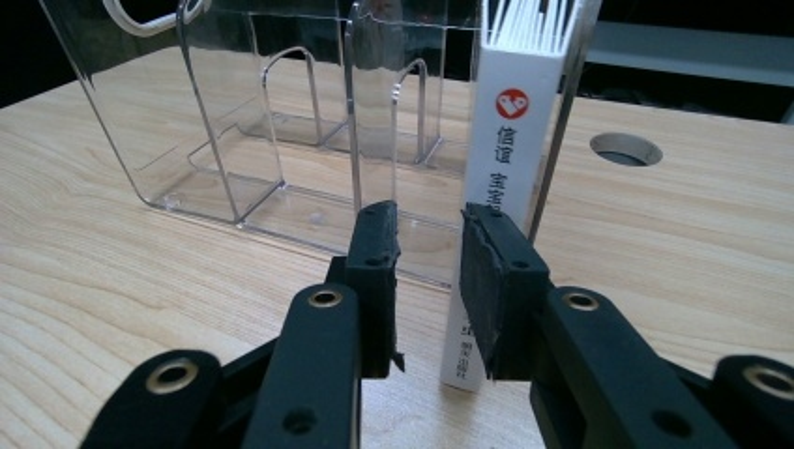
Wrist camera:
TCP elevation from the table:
8.2 centimetres
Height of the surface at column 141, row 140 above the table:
4.1 centimetres
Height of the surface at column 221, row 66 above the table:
9.2 centimetres
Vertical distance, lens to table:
16.0 centimetres
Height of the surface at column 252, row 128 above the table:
5.4 centimetres
